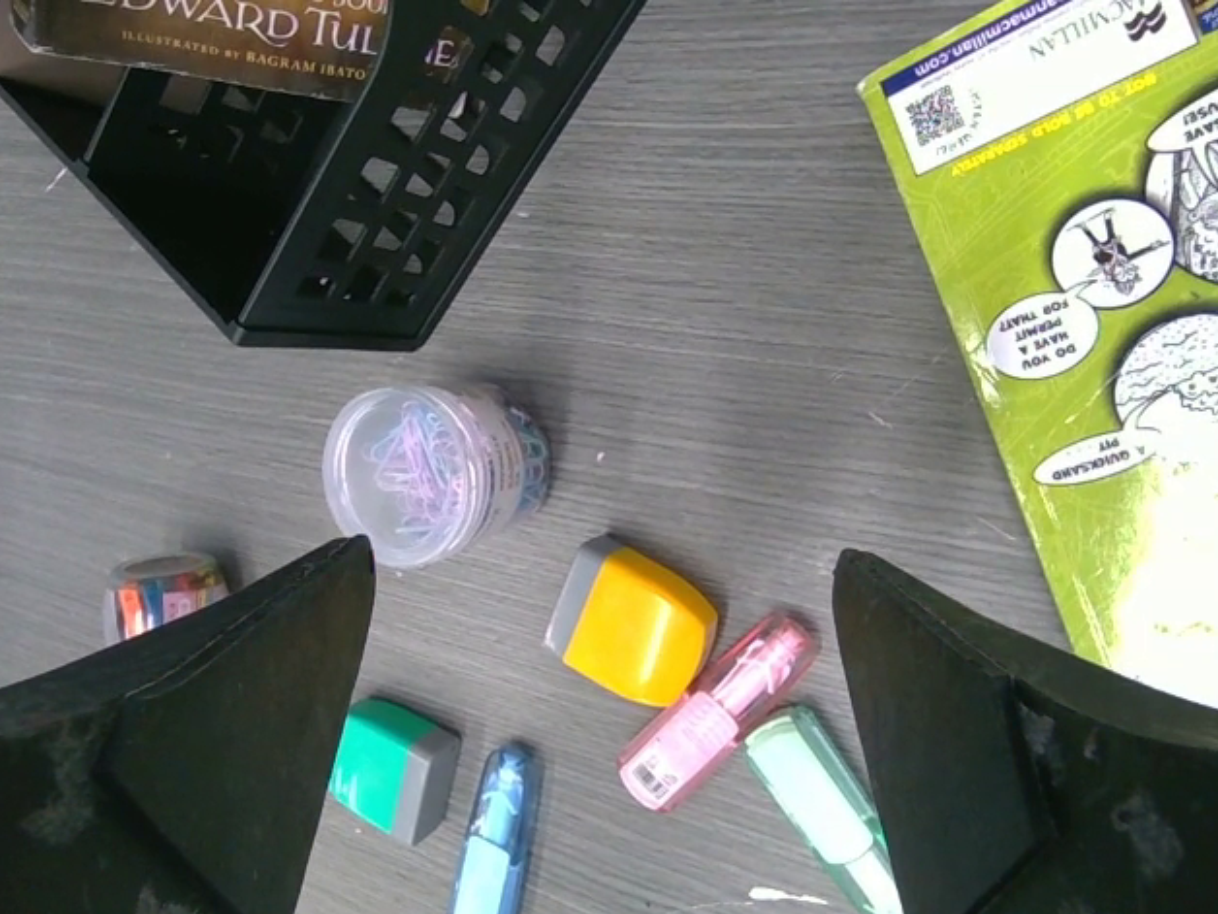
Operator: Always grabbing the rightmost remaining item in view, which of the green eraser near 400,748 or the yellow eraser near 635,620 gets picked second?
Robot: the green eraser
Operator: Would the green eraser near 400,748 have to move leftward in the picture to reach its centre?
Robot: no
